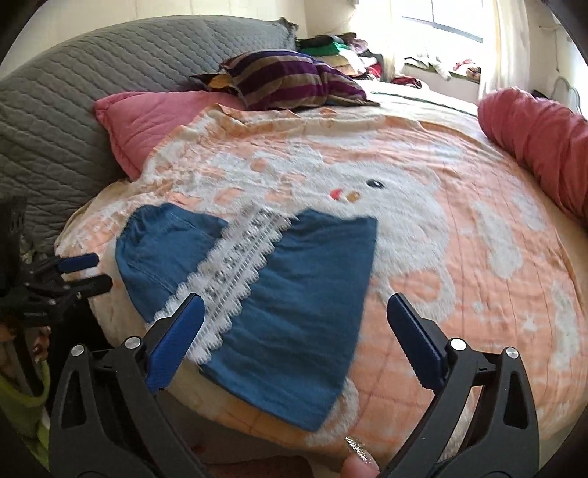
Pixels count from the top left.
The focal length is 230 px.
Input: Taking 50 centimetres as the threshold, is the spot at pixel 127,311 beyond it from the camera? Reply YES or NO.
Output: NO
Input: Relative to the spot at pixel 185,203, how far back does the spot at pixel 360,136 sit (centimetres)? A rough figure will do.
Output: 15 centimetres
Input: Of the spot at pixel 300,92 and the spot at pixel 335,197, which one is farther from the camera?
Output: the spot at pixel 300,92
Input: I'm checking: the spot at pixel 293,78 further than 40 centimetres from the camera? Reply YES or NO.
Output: YES
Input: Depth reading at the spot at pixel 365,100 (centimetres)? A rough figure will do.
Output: 79 centimetres
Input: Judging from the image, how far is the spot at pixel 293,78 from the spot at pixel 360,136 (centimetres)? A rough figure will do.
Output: 35 centimetres
